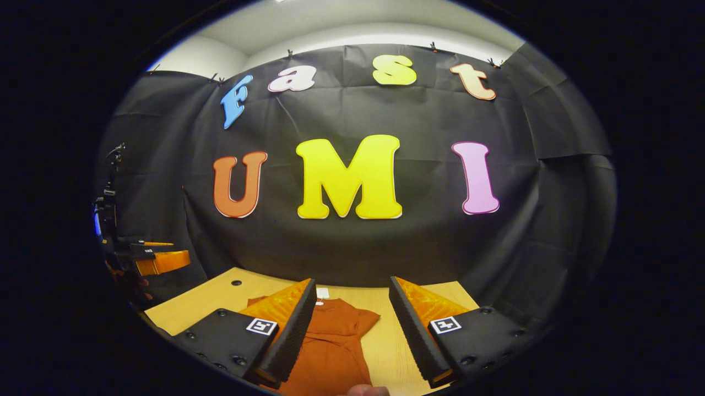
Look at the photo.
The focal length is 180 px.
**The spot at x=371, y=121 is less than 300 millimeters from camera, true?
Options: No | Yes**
No

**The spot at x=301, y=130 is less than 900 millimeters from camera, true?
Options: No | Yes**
Yes

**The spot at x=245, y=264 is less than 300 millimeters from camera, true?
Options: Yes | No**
No

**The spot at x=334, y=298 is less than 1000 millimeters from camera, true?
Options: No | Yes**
Yes

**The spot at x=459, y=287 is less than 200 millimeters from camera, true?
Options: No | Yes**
No

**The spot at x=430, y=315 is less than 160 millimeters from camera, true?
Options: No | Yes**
Yes

